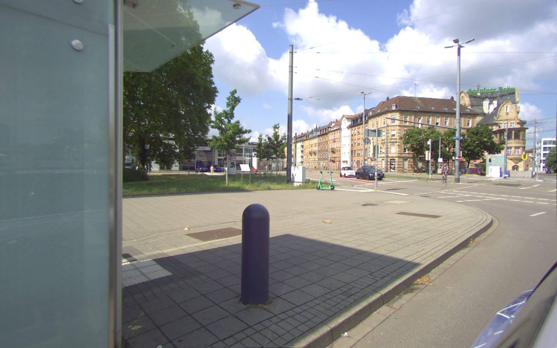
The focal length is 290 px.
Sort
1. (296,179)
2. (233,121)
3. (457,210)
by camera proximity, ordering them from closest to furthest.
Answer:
1. (457,210)
2. (233,121)
3. (296,179)

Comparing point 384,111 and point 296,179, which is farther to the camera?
point 384,111

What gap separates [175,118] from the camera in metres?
26.2

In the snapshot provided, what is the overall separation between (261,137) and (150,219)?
134ft

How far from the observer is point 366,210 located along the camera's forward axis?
9.86 meters

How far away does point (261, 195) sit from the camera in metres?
13.7

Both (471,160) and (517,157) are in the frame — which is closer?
(471,160)

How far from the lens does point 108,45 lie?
1690mm

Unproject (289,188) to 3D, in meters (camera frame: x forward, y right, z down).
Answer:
(17.93, 0.91, 1.06)

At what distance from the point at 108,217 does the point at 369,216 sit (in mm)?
7308

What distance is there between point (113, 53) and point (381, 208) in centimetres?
1014

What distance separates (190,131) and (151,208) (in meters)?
25.1

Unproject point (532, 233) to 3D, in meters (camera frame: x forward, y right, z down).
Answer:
(6.84, 6.12, 1.43)

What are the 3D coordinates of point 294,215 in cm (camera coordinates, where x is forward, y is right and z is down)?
(909, 61, 135)

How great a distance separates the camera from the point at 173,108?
28.5 metres

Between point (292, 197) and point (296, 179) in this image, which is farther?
point (296, 179)

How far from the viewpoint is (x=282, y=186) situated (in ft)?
58.8

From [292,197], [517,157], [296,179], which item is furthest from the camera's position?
[517,157]

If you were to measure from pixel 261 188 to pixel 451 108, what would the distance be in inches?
3002

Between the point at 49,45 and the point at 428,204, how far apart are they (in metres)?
13.3

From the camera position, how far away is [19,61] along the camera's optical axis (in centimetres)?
145

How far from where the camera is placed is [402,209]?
10.1m

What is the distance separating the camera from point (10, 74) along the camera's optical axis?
1422mm
